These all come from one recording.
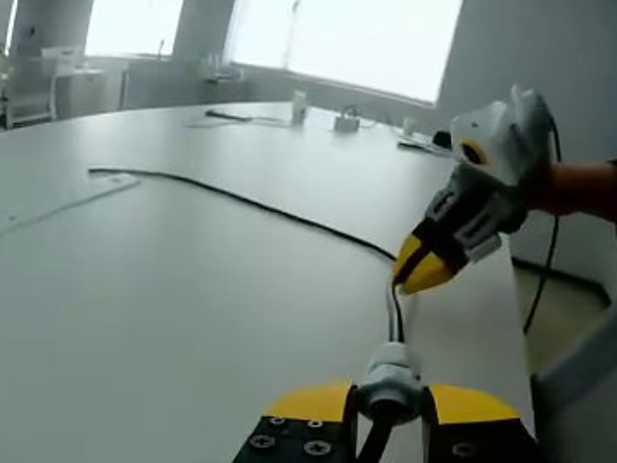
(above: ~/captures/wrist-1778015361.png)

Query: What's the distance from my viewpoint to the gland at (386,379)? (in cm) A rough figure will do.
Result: About 11 cm
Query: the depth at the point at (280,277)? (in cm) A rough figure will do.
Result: About 38 cm
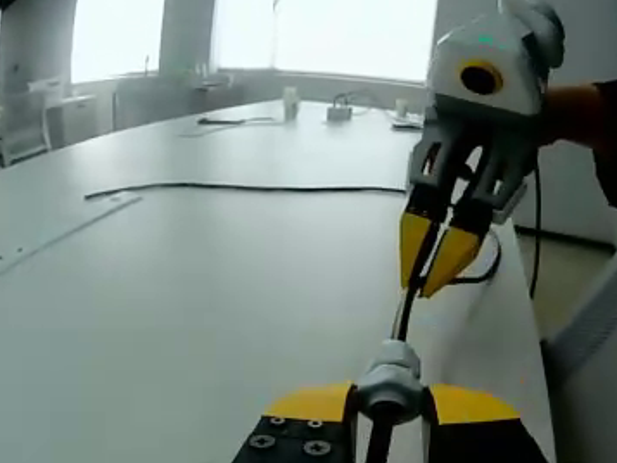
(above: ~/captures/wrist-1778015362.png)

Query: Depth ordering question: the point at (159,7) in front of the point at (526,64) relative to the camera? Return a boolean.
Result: False
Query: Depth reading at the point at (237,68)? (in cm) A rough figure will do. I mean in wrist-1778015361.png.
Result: About 282 cm
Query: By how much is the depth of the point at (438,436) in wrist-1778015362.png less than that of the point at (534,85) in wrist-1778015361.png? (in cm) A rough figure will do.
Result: 182 cm
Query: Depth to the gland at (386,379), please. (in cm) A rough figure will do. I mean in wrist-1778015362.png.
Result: About 11 cm
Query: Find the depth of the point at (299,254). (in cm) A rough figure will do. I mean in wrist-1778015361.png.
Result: About 43 cm
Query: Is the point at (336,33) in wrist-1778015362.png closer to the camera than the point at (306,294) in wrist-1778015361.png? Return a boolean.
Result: False
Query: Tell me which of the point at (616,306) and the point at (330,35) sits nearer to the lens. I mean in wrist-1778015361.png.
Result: The point at (616,306)
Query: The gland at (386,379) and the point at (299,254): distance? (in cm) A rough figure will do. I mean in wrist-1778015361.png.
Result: About 33 cm
